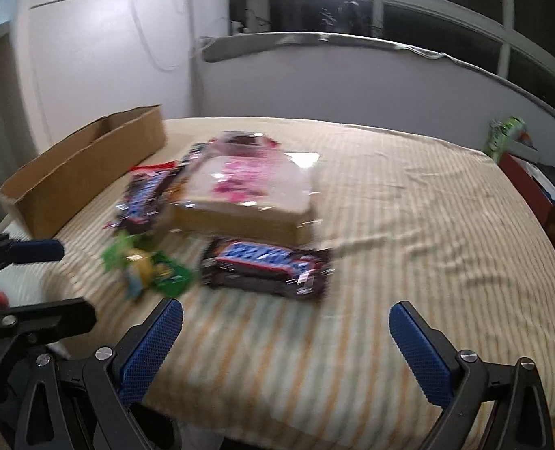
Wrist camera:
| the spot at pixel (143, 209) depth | 0.169 metres |
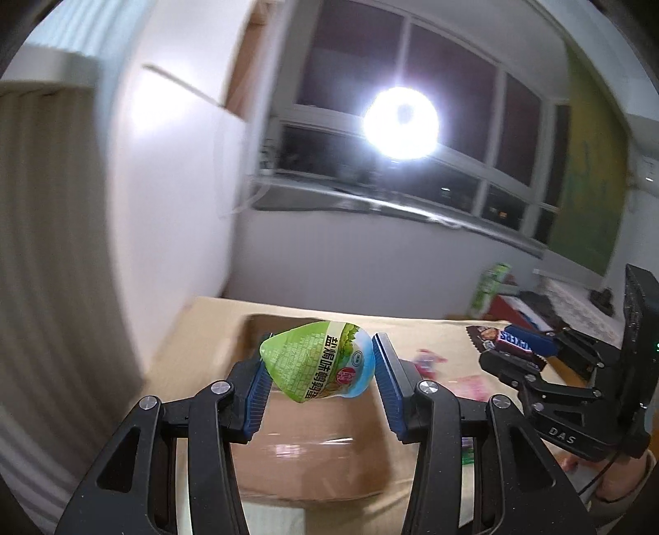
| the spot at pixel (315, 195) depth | 0.754 metres |
